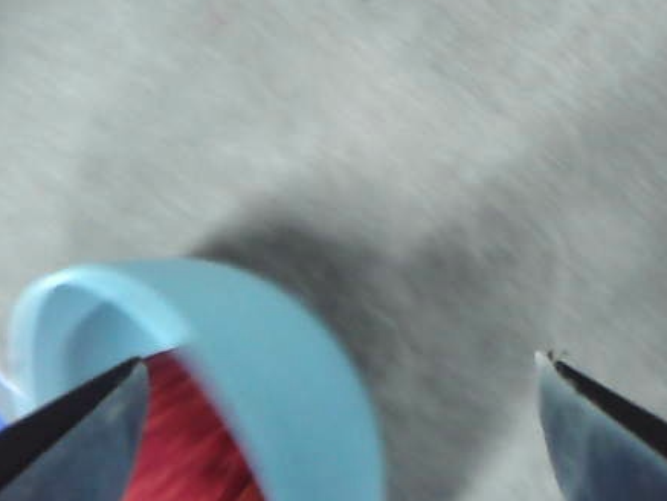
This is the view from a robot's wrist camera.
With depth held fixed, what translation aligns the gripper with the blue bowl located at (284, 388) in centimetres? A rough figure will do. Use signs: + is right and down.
(-2, +3)
